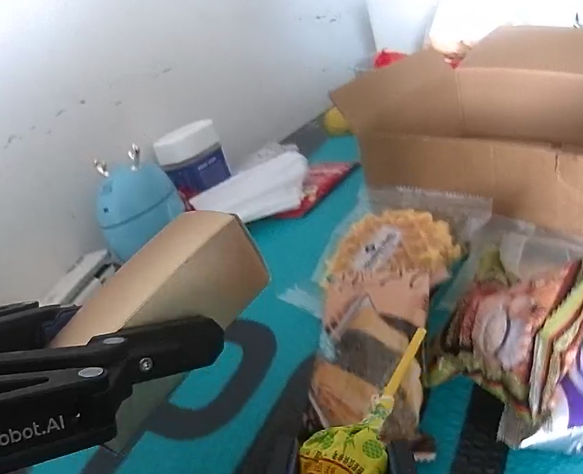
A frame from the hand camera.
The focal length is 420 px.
Prompt: In terms of distance from the camera, does point (134,86) exceed point (151,279)? Answer yes or no.
Response: Yes.

Prompt: What's the depth of point (102,282) in this frame?
Response: ~15.2 in.

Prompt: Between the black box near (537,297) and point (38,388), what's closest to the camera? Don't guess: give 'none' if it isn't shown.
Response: none

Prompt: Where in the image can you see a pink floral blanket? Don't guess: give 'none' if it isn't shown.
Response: none

